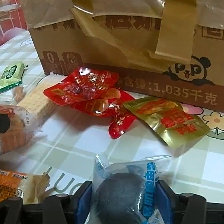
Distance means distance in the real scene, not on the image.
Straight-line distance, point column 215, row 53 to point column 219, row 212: 0.155 m.
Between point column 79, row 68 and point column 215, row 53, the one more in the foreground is point column 215, row 53.
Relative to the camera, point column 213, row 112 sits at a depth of 0.228 m.
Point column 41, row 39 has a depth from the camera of 0.301 m.
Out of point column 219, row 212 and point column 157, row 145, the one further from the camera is point column 157, row 145.
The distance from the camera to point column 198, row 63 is 0.202 m.
